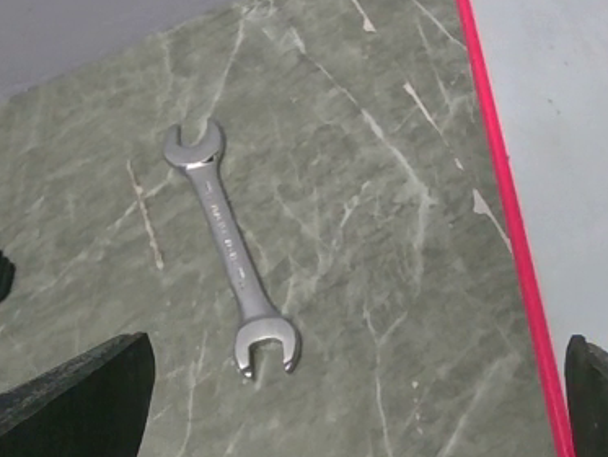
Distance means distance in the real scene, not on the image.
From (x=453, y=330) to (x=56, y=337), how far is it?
0.277m

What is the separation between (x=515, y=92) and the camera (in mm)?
328

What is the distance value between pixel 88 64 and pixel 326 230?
277mm

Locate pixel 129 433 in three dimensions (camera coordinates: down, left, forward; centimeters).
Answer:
(4.1, 3.4, 14.2)

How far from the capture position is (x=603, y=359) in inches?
4.77

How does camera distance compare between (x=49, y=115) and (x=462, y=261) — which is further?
(x=49, y=115)

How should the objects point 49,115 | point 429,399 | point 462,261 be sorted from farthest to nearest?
point 49,115 > point 462,261 > point 429,399

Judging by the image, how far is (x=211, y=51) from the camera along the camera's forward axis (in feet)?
2.009

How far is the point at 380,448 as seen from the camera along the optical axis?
0.422 m

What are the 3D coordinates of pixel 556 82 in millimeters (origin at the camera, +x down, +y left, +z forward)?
(-73, -126, 343)

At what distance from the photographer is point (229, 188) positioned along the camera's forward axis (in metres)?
0.540

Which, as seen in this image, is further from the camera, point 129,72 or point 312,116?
point 129,72

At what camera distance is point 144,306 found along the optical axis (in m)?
0.506

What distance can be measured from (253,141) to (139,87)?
121mm

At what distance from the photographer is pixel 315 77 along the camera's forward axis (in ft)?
1.884

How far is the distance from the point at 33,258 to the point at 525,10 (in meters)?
0.389

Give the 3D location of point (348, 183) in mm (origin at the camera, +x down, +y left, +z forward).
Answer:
(-32, -34, 519)

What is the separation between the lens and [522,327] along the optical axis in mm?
438

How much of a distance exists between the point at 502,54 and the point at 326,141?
0.714 ft

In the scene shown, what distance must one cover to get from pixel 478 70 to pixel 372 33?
272mm

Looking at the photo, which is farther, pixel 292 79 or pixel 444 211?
pixel 292 79

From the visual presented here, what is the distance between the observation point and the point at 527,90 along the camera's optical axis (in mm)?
331

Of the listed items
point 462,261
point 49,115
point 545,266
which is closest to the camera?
point 545,266
